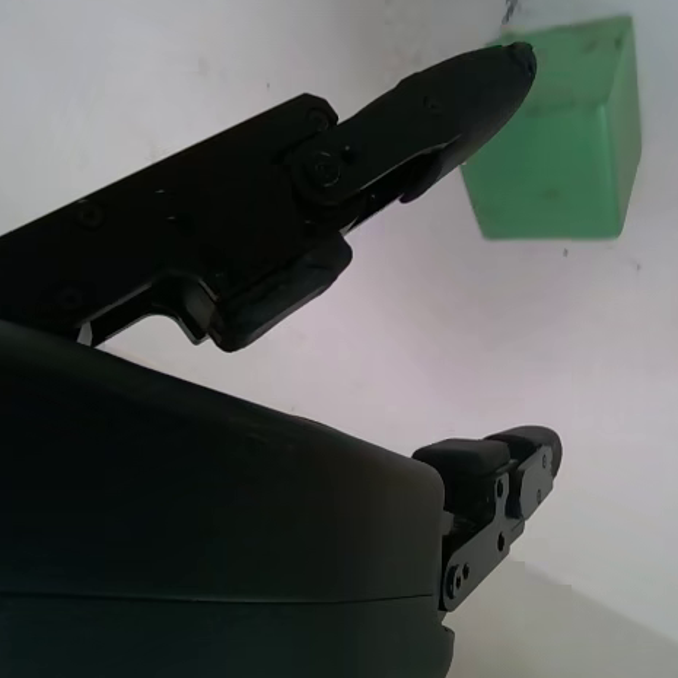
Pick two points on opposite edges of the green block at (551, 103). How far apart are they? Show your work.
True span ~ 6.6 cm
Endpoints: (551, 26), (551, 238)
Span in pixels = 238 - 26 = 212 px
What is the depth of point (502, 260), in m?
0.275
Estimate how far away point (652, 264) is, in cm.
24.3
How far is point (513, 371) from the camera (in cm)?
35.2
